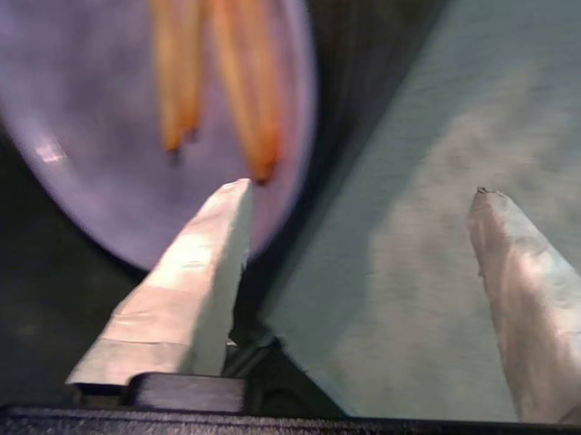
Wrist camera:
Q1. Tell me the distance from the viewpoint to the plate at (x=115, y=151). I need it in mm. Roughly is fine. Leave out the unit.
A1. 237

Q2. Say how far the plate at (x=115, y=151) is from point (x=520, y=174). I need it in mm. Roughly is fine. Leave out the unit.
A2. 219

Q3. Could you estimate how far point (x=465, y=298) is from the camera, in mm? Roughly is fine. Leave out the unit.
A3. 221

Q4. Which is nearer in depth, point (x=492, y=56) or point (x=451, y=315)?
A4. point (x=492, y=56)

Q5. Which has more distance from the camera: point (x=520, y=174) or point (x=466, y=244)?
A5. point (x=466, y=244)

